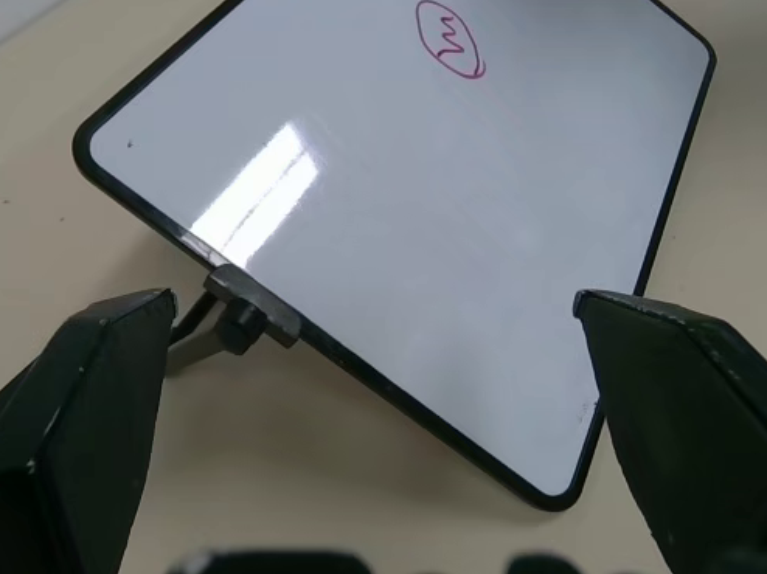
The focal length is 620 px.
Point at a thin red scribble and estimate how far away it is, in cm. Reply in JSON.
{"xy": [468, 67], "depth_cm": 22.4}
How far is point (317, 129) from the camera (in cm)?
18.5
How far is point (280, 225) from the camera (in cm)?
16.9
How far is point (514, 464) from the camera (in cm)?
17.2
